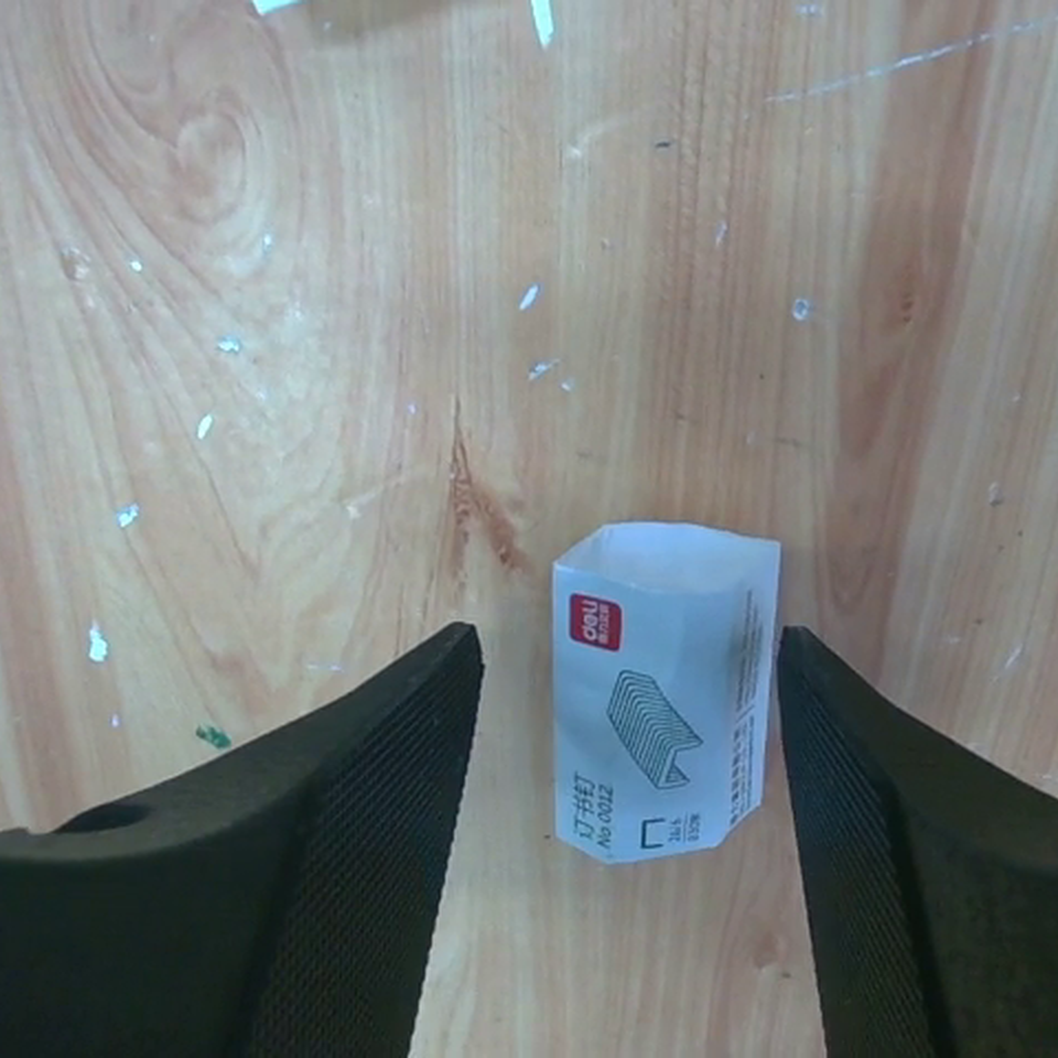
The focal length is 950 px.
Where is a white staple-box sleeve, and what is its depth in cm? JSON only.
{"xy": [664, 686], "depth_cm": 14.3}
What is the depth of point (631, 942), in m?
0.194
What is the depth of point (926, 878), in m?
0.064
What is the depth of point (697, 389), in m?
0.146
